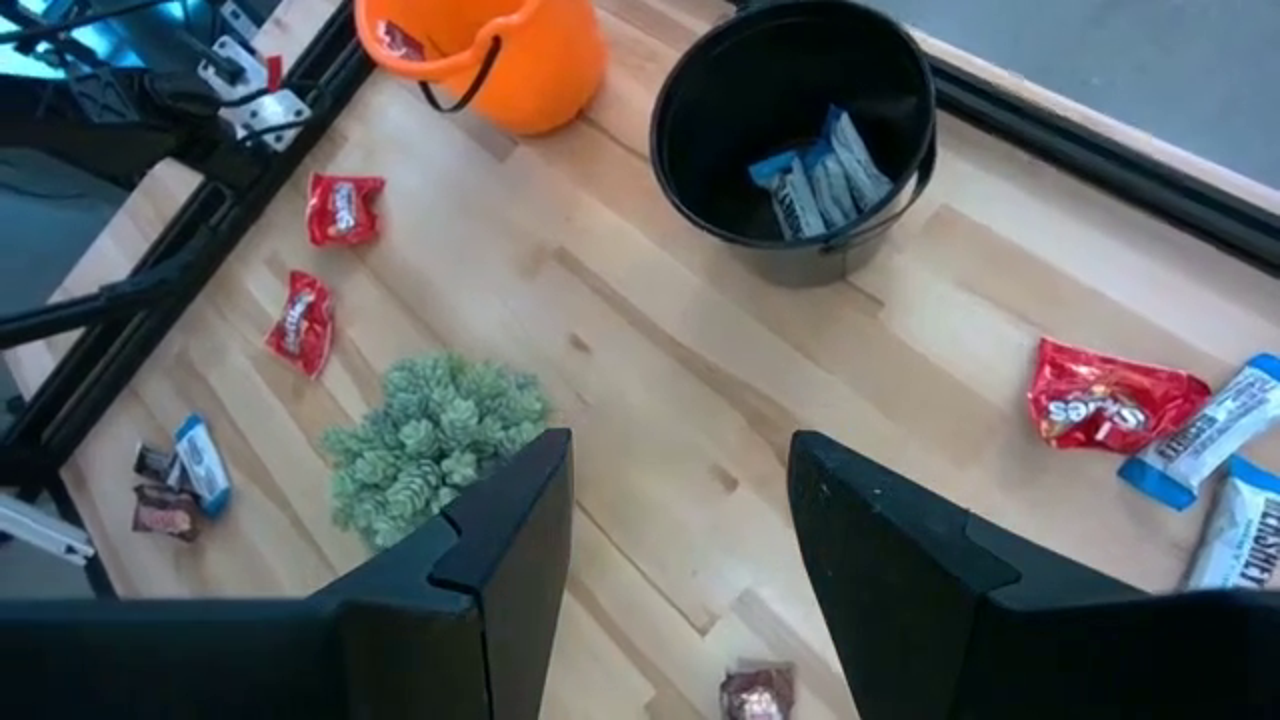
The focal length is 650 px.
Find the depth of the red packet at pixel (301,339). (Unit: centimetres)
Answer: 55.4cm
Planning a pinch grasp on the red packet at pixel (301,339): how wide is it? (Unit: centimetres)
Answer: 4.5cm
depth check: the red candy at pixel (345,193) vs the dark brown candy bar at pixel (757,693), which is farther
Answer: the red candy
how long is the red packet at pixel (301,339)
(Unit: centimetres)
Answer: 7.3cm
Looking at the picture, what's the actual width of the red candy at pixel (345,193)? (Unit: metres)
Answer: 0.061m
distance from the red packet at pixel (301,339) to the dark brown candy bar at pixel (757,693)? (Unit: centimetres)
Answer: 45.1cm
